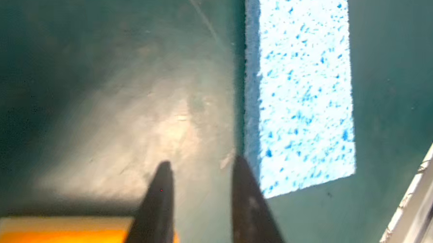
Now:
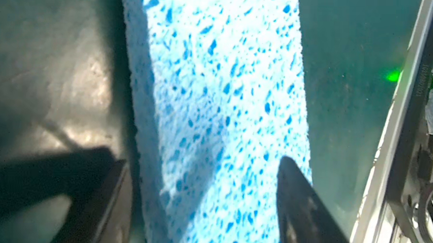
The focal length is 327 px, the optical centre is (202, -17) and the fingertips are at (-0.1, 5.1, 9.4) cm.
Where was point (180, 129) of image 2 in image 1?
[271, 44]
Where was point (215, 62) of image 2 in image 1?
[291, 18]
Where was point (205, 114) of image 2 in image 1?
[284, 44]
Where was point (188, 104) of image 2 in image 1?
[275, 34]
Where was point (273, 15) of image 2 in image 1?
[329, 6]
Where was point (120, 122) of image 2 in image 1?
[238, 40]
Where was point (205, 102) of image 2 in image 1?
[285, 37]
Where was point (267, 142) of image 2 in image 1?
[321, 80]
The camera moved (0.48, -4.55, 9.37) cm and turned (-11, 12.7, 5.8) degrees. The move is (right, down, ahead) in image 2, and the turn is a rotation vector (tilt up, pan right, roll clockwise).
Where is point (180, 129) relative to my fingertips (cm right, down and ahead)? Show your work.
In image 1: (271, 44)
Lens distortion: small
With the camera's turn undone = (271, 44) rotated by (11, -12.7, -5.8) degrees = (199, -24)
Parallax in y = -24 - 129 = -153 px
Pixels from centre = -24 - (-17) = -7 px
Depth = (focal length · move down - pixels from centre · move ahead) / parallax = (327 · (-4.55) - (-7) · 9.37) / (-153) = (-1487.85 - (-65.59)) / (-153) = -1422.26 / (-153) = 9.3 cm
Right of the camera ≈ -0.6 cm
Down from the camera ≈ 3.9 cm
Offset = (right, down, depth) - fingertips = (-0.6, 3.9, 9.3) - (-0.1, 5.1, 9.4) = (-0.5, -1.2, -0.1) cm
If I closed now, would that point be between the fingertips? maybe
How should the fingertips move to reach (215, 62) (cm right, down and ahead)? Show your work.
In image 1: (291, 18)
Lens distortion: small
With the camera's turn undone = (291, 18) rotated by (11, -12.7, -5.8) degrees = (216, -51)
Parallax in y = -51 - 62 = -113 px
Pixels from centre = -51 - (-17) = -34 px
Depth = (focal length · move down - pixels from centre · move ahead) / parallax = (327 · (-4.55) - (-34) · 9.37) / (-113) = (-1487.85 - (-318.58)) / (-113) = -1169.27 / (-113) = 10.3 cm
Right of the camera ≈ 0.4 cm
Down from the camera ≈ 2.3 cm
Offset = (right, down, depth) - fingertips = (0.4, 2.3, 10.3) - (-0.1, 5.1, 9.4) = (0.5, -2.8, 0.9) cm
If I closed now, would that point be between the fingertips? no
